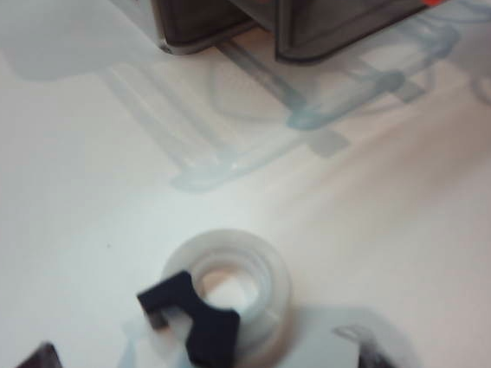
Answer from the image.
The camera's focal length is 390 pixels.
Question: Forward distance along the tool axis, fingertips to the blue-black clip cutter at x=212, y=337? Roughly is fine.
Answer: roughly 0.03 meters

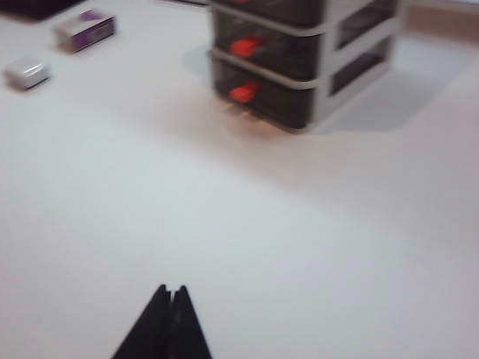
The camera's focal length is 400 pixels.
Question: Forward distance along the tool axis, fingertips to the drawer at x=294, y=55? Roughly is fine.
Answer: roughly 0.27 meters

